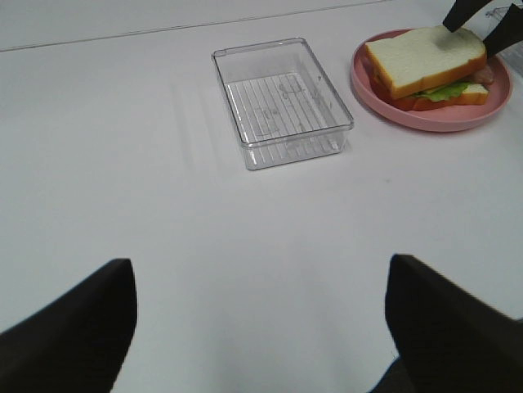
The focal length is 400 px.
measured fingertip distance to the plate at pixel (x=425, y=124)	44 cm
